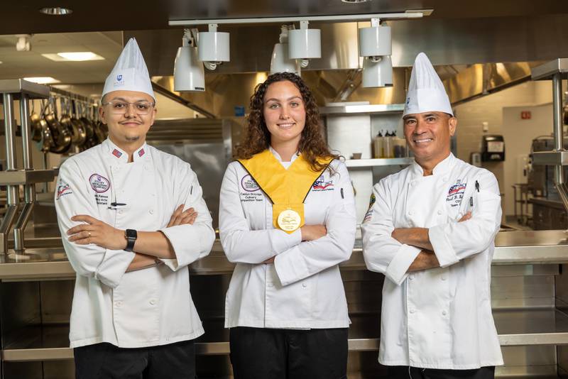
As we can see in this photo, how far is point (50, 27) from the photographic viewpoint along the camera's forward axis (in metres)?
2.65

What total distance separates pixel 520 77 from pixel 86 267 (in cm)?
401

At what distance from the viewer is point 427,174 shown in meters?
2.07

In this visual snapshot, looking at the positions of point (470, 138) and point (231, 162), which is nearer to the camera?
point (231, 162)

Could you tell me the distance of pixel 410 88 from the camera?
6.95ft

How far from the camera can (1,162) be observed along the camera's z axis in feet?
23.3

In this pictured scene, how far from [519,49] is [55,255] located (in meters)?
3.78

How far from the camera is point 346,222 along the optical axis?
6.28 ft

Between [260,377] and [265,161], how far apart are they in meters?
0.73

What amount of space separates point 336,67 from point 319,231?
2797 millimetres

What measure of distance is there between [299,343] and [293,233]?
365mm

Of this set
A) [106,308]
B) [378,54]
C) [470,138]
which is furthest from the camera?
[470,138]

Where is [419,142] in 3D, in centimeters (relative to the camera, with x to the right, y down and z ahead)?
(48, -17, 201)

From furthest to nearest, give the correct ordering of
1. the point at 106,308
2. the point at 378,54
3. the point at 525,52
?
the point at 525,52, the point at 378,54, the point at 106,308

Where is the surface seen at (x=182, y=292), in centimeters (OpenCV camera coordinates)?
(-35, 36, 197)

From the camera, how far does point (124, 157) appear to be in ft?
6.42

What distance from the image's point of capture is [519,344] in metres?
2.33

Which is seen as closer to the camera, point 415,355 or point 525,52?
point 415,355

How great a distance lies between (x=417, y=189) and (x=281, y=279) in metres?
0.59

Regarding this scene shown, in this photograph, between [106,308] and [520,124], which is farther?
[520,124]

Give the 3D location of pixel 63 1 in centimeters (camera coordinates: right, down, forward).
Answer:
(-87, -74, 225)

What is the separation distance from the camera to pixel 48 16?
8.08 feet

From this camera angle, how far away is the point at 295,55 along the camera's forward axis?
234cm
